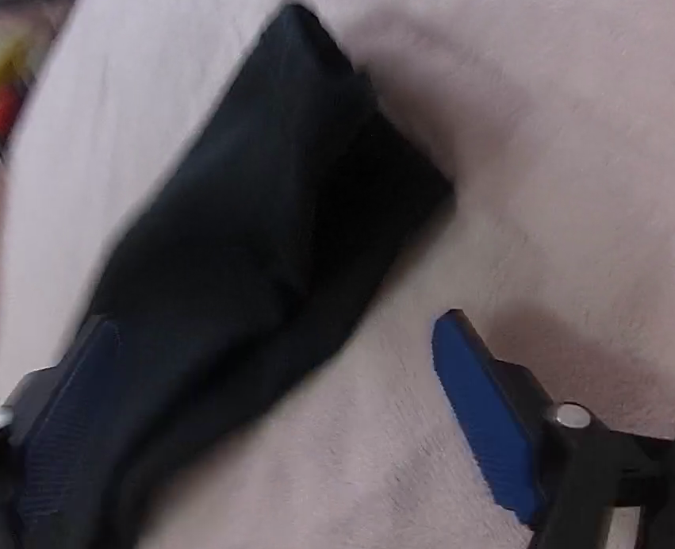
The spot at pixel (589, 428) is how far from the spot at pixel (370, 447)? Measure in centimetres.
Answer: 10.7
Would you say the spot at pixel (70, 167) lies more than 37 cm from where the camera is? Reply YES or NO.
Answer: YES
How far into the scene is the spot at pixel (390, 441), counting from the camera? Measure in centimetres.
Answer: 16.9
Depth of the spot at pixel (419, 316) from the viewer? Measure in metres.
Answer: 0.172
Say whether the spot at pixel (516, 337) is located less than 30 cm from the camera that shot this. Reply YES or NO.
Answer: YES
